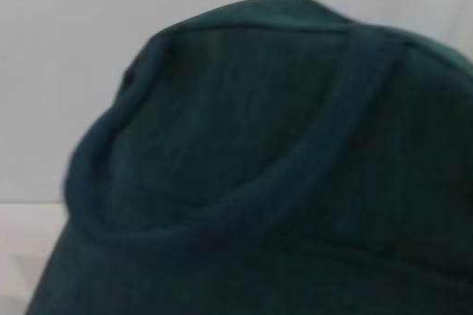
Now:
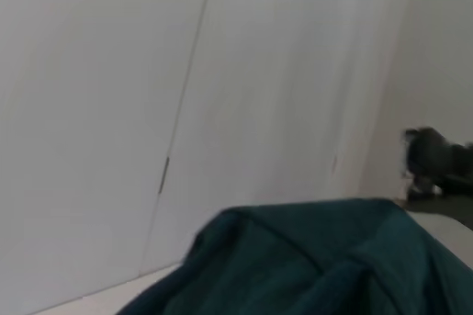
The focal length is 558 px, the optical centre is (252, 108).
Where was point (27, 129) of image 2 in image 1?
[128, 30]
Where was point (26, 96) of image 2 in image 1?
out of view
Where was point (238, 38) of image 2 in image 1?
out of view
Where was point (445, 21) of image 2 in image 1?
out of view
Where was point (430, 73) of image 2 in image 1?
out of view
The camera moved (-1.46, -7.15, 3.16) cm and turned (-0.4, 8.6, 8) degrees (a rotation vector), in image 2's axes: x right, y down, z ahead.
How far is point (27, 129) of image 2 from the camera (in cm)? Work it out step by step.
Match in image 1: (128, 30)
Lens distortion: small
Without the rotation = (128, 30) rotated by (0.4, -8.6, -8) degrees = (26, 47)
Disparity in y = 47 - 129 = -82 px
Pixels from centre = 47 - 108 = -61 px
Depth = (focal length · move down - pixels from centre · move ahead) / disparity = (558 · (-7.15) - (-61) · 3.16) / (-82) = (-3989.7 - (-192.76)) / (-82) = -3796.94 / (-82) = 46.3 cm
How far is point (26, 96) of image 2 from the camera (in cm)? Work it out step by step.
Match in image 1: out of view, so can't triangulate
Depth by eye ≈ 45.6 cm
